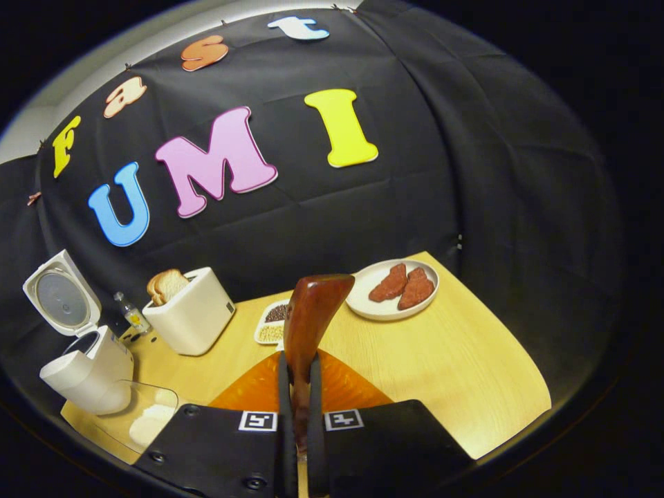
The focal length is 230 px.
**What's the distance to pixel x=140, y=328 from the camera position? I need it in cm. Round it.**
50

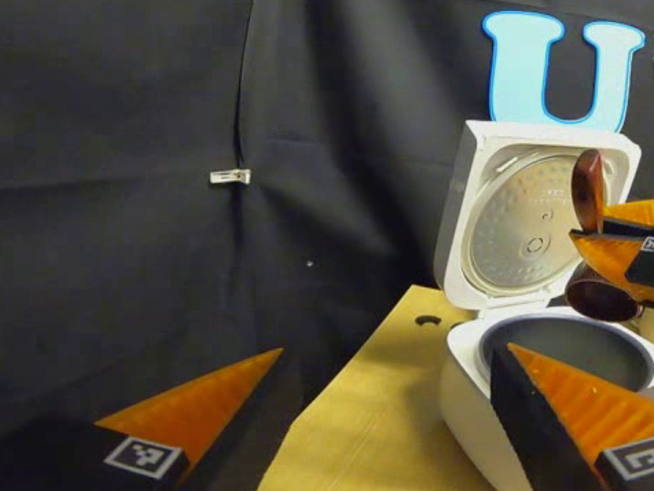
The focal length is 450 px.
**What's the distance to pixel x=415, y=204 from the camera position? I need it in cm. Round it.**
91

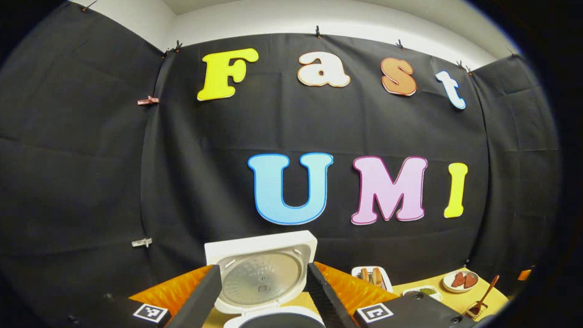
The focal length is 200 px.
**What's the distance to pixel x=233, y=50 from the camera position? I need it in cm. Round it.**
83

